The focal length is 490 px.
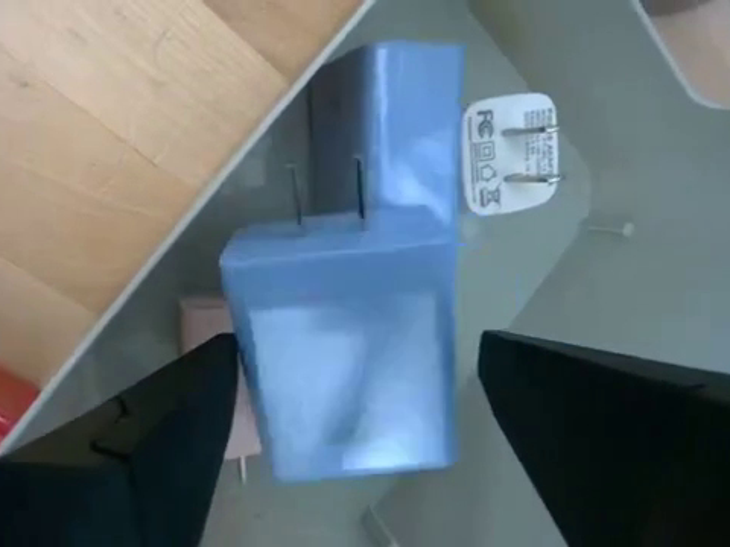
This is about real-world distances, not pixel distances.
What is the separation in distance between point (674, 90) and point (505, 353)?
11.0cm

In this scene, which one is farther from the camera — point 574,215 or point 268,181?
point 574,215

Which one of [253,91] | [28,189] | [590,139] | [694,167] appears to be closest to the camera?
[28,189]

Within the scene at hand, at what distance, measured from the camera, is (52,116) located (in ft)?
0.420

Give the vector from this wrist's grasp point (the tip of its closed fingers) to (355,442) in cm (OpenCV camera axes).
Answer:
(-0.2, 1.8, -0.6)

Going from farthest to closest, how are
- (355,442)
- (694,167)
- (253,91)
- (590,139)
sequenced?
(590,139) → (694,167) → (253,91) → (355,442)

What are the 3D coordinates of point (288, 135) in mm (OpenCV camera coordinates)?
(-25, -44, 156)

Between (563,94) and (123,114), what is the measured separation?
151mm

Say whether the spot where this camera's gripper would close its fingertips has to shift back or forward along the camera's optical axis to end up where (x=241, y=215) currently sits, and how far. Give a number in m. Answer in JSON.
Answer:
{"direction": "forward", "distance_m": 0.044}

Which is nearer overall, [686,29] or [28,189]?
[28,189]

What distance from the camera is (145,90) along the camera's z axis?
137 millimetres

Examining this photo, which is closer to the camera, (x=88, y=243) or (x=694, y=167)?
(x=88, y=243)

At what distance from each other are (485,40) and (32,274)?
16.8 cm

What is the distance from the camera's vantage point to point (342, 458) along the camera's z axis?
0.104 metres

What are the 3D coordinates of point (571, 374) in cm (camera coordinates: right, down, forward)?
(3.2, 1.6, 8.0)

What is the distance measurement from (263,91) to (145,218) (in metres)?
0.053

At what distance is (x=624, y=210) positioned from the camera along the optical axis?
0.658ft

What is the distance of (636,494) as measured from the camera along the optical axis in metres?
0.067

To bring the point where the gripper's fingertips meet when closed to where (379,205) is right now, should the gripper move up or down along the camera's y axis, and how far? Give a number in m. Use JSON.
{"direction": "up", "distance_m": 0.033}

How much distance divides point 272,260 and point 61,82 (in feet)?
0.297

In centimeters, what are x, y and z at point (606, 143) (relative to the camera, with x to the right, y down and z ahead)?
(8.9, -4.8, 19.2)

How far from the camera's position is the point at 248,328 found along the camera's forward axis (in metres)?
0.095

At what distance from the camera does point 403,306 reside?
97 mm

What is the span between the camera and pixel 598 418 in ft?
0.239

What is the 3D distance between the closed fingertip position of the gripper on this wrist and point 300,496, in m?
0.099

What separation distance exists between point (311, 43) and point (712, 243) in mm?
144

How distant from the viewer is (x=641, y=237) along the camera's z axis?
19.2 cm
